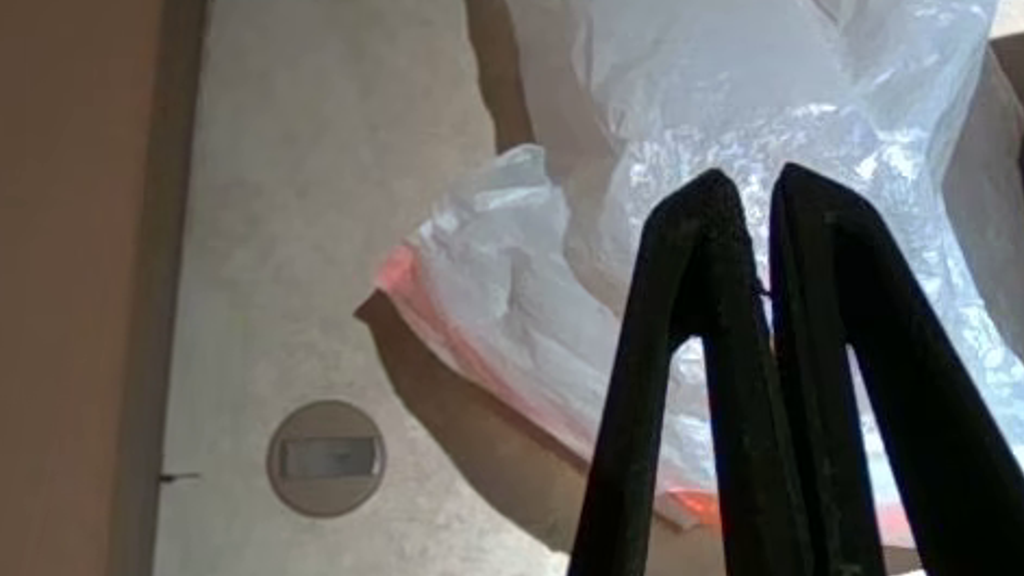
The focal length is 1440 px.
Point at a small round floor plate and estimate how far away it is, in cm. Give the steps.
Location: (327, 461)
Opposite edges: (268, 458), (383, 458)
Size in the image = 383 - 268 = 115 px
Physical size ≈ 6.1 cm
Depth = focal length · physical size / size in the image = 1440 · 6.1 / 115 = 76.4 cm
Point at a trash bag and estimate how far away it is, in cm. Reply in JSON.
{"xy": [751, 16], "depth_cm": 62.3}
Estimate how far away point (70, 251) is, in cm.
62.5
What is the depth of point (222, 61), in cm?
84.5
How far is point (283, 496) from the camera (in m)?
0.758
